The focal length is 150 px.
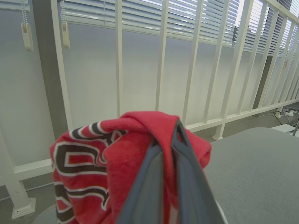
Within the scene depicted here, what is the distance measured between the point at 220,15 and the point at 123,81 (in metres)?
0.636

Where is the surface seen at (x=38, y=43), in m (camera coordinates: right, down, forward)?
(-0.399, -0.245, 0.567)

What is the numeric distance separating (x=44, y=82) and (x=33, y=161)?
30.0 centimetres

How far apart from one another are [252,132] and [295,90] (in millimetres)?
1752

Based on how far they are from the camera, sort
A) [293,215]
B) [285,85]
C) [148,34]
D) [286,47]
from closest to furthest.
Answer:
[293,215], [148,34], [286,47], [285,85]

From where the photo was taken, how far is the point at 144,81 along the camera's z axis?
773 millimetres

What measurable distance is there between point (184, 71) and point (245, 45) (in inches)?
20.39

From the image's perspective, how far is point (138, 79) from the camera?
75.8cm

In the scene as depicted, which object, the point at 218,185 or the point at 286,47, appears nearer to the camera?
the point at 218,185

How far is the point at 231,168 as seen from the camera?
0.406 metres

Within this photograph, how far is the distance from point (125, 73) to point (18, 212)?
65.2cm

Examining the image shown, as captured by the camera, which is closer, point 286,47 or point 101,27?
point 101,27

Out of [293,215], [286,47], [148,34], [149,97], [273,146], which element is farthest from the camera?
[286,47]

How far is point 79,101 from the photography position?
679 mm

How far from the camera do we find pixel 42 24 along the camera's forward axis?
56.1 centimetres

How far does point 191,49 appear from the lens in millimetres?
799

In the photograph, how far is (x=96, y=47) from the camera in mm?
629

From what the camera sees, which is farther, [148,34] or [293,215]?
[148,34]

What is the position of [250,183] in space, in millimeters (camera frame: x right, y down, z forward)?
(257, 184, 359)

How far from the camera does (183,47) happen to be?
0.775m

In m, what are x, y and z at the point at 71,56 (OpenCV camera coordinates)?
(-0.292, -0.210, 0.596)

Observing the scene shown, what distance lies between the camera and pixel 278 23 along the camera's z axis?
1.064m

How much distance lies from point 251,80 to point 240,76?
0.177 metres
